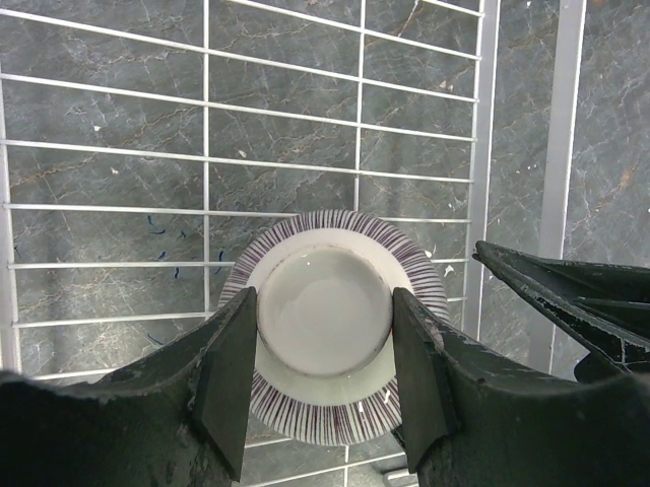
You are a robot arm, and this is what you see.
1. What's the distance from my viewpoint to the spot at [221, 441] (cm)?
8.5
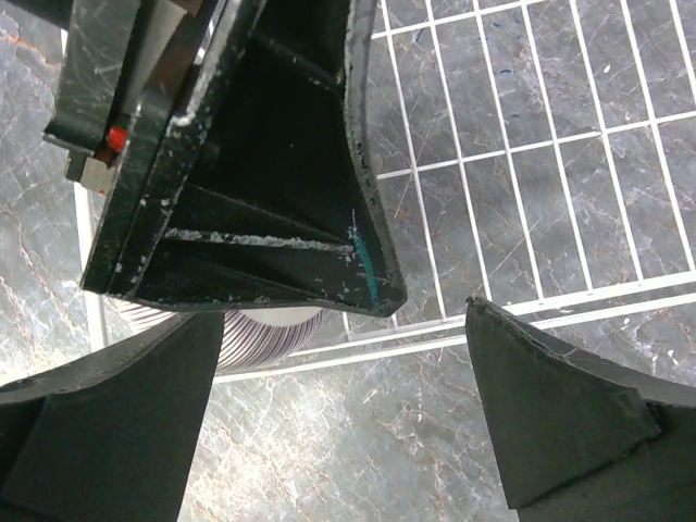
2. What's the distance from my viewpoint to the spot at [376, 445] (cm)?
26.6
